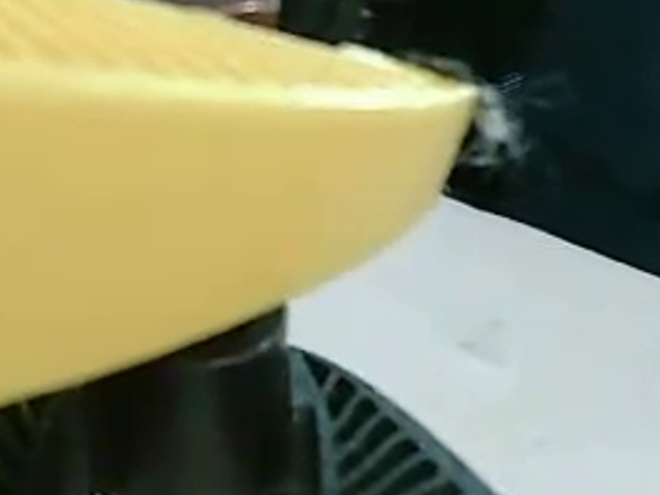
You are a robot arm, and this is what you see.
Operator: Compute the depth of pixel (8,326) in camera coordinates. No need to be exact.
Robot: 0.06 m
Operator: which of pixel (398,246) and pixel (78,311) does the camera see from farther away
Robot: pixel (398,246)
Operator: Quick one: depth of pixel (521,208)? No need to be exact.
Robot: 0.56 m
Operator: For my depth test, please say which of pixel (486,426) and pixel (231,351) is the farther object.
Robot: pixel (486,426)
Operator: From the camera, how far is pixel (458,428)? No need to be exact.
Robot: 0.37 m
